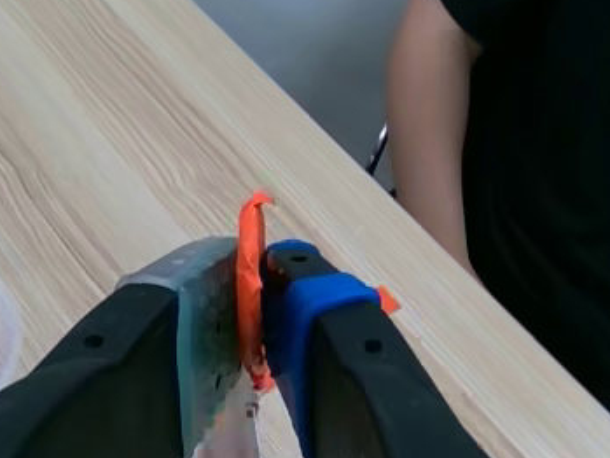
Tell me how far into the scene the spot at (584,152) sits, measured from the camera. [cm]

57.9 centimeters

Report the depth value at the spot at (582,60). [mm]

566 millimeters

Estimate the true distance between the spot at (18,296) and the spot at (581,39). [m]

0.472 meters

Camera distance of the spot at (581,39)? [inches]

22.2 inches

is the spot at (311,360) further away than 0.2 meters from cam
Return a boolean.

false

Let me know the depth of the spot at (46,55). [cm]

52.5 centimeters

